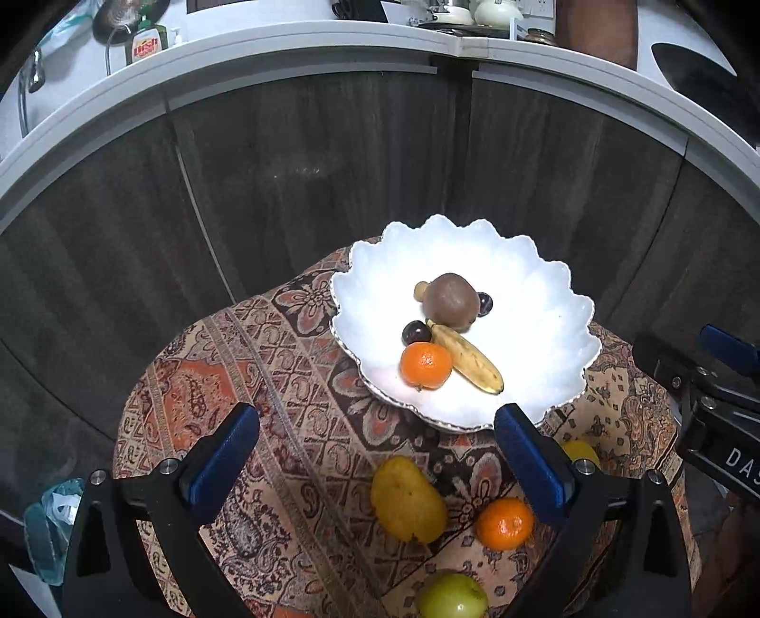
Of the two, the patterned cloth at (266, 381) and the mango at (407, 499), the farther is the patterned cloth.
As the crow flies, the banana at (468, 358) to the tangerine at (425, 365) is 48 millimeters.
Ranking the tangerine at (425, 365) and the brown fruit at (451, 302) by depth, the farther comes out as the brown fruit.
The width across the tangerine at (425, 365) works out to 47 millimeters.
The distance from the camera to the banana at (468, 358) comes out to 264 millimeters.
